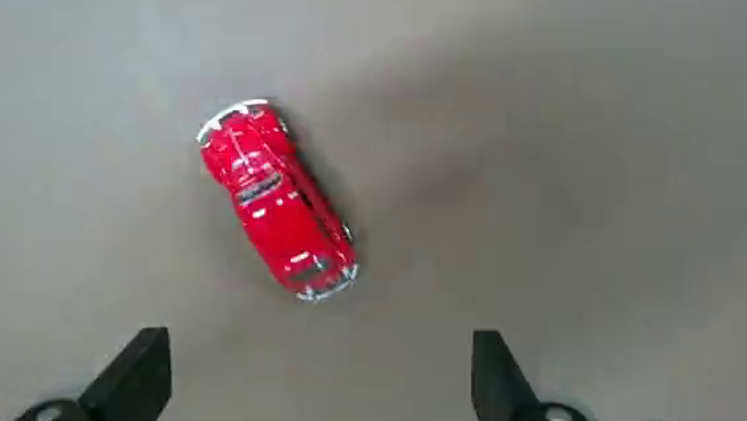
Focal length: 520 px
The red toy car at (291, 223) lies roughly 10.9 centimeters from the fingertips.
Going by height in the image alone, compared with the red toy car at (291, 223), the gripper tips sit lower.
